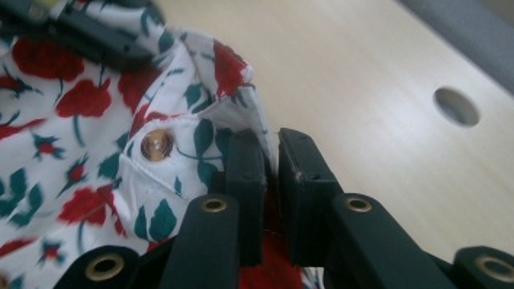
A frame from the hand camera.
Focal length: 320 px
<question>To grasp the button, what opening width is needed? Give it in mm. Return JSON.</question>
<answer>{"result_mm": 14}</answer>
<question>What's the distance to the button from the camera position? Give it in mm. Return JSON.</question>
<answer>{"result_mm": 131}</answer>
